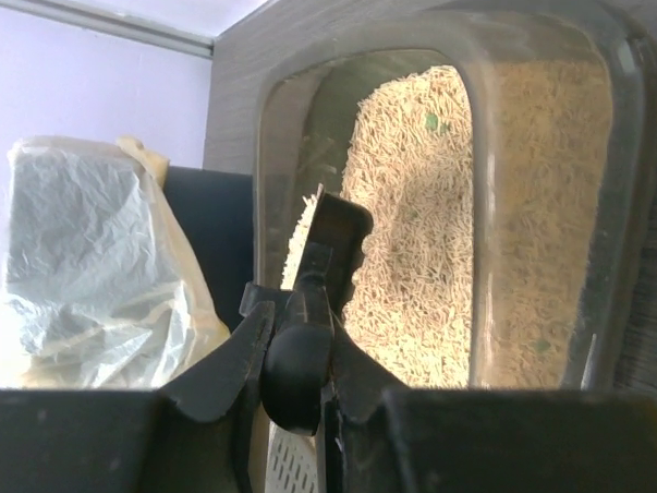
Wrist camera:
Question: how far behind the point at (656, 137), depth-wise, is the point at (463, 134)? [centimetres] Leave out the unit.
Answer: 12.9

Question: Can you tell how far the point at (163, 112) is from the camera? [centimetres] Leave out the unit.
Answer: 84.1

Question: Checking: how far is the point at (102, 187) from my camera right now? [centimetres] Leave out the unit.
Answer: 36.3

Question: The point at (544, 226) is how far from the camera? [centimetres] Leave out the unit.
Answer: 16.9

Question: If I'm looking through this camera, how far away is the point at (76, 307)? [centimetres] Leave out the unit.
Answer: 32.5

